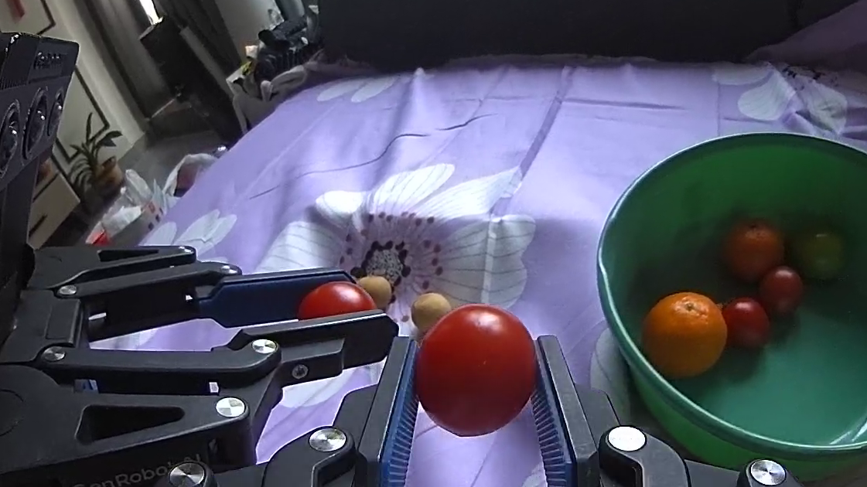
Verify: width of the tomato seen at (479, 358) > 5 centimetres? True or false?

False

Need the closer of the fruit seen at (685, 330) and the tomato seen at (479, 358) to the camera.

The tomato

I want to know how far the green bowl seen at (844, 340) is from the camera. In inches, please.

Approx. 8.2 inches

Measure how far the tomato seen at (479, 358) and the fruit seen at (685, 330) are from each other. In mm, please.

Approx. 153 millimetres

